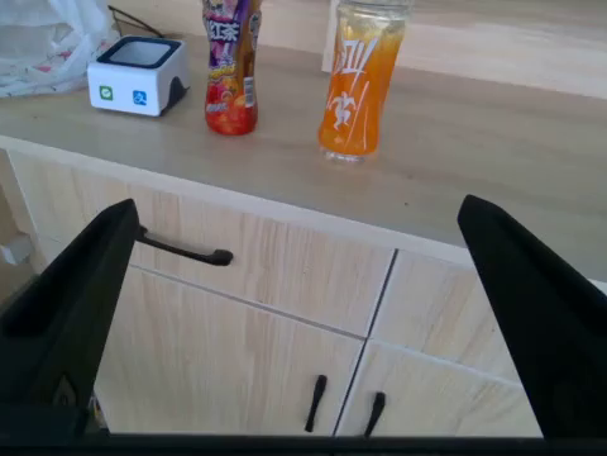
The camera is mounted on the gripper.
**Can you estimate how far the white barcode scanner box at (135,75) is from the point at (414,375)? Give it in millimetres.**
About 490 millimetres.

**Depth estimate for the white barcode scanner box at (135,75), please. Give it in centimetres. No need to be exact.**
49 centimetres or so.

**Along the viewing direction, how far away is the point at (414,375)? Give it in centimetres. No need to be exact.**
50 centimetres from the camera.

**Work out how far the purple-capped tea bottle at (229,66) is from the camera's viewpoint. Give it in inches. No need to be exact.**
Roughly 17 inches.

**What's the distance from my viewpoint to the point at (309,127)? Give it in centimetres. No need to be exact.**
Approximately 54 centimetres.

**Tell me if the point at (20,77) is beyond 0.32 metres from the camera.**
yes

